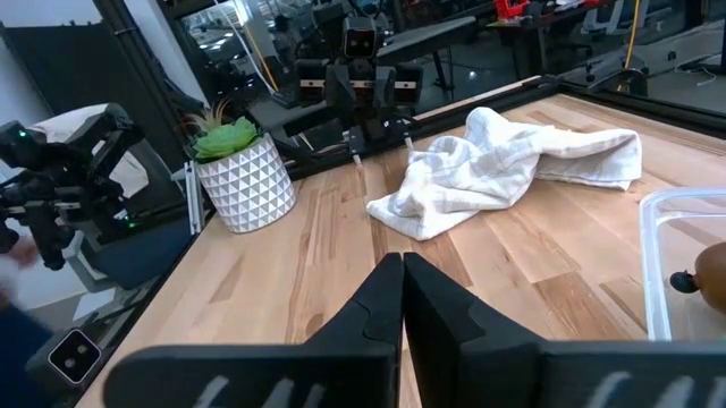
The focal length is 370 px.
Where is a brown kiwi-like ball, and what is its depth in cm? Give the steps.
Position in the image: (709, 278)
Endpoints: (709, 247), (709, 305)
Size in the image = 305 − 247 = 58 px
Physical size ≈ 3.6 cm
Depth = focal length × physical size ÷ size in the image = 370 × 3.6 ÷ 58 = 23.0 cm
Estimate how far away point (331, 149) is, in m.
0.824
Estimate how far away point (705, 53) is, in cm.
303.9
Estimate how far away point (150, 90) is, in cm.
66.4
